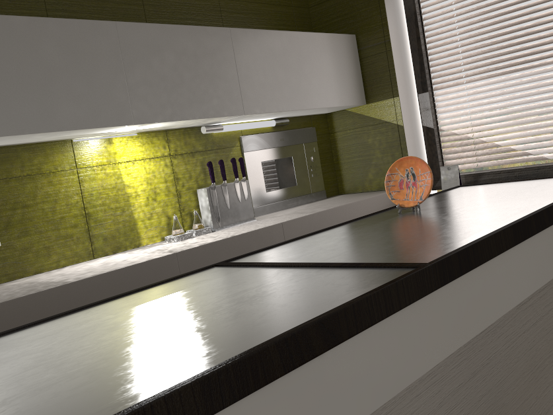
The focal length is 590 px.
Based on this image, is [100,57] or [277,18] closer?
[100,57]

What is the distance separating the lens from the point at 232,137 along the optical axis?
129 inches

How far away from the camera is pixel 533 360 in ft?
6.63

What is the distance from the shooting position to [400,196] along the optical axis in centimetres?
209

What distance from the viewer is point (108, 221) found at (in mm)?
2681

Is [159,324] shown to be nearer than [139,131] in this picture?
Yes

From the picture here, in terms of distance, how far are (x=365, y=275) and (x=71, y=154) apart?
179cm

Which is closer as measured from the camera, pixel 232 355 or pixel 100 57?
pixel 232 355

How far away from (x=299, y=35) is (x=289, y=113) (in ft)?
1.41

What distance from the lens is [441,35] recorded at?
39.4ft

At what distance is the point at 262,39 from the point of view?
3.01 meters

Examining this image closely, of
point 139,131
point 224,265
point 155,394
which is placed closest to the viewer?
point 155,394

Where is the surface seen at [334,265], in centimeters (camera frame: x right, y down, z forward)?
(13, 13, 132)

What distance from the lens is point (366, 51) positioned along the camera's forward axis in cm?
360

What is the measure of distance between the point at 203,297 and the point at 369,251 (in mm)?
445

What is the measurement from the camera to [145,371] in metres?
0.82

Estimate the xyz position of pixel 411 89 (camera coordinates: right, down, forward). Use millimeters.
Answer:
(830, -724, 3615)

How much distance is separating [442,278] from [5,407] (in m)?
0.83

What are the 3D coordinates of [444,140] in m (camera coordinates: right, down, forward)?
(1.01, -0.41, 3.57)

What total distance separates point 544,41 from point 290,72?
1.34 m

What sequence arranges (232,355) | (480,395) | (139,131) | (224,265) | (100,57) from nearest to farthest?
(232,355)
(224,265)
(480,395)
(100,57)
(139,131)

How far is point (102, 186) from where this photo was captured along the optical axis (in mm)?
2668

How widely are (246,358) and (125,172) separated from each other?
6.92 ft
